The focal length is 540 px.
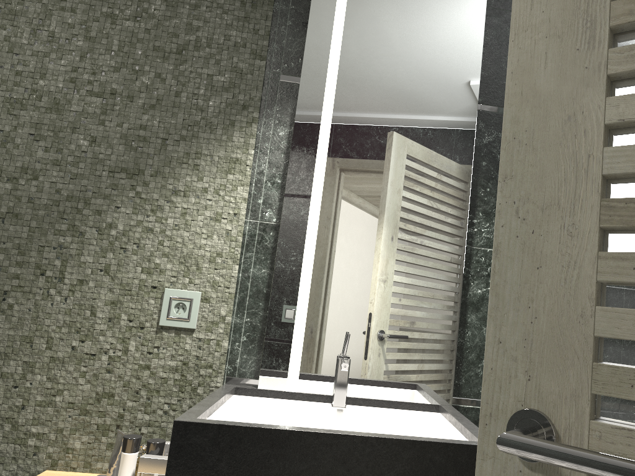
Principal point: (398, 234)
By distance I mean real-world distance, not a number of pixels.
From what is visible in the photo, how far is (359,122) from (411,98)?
22 centimetres

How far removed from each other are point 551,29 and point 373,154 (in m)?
1.30

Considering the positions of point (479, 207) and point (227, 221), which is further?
point (479, 207)

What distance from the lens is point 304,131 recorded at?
6.51 feet

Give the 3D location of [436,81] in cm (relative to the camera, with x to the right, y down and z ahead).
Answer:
(15, -58, 207)

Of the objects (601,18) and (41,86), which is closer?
(601,18)

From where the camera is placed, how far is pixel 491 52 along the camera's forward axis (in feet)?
7.11

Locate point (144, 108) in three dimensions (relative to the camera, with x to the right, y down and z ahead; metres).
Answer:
(-0.92, -0.46, 1.97)

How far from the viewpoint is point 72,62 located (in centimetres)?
196

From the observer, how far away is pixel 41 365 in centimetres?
181

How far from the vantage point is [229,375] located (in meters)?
1.88

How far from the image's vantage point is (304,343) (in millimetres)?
1884

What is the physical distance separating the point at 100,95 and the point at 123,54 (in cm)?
17

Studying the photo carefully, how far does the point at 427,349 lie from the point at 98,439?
1.14 m

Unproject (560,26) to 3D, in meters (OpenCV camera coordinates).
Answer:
(0.22, -0.28, 0.74)

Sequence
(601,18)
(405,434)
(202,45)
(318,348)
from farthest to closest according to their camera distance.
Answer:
(202,45) > (318,348) > (405,434) > (601,18)

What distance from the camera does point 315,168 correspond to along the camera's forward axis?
1.97m

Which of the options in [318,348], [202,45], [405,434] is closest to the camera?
[405,434]

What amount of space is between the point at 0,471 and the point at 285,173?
4.41ft

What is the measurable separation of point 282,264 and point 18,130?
40.9 inches

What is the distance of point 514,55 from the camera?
2.54ft

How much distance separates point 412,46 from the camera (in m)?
2.08

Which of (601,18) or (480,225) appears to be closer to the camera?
(601,18)
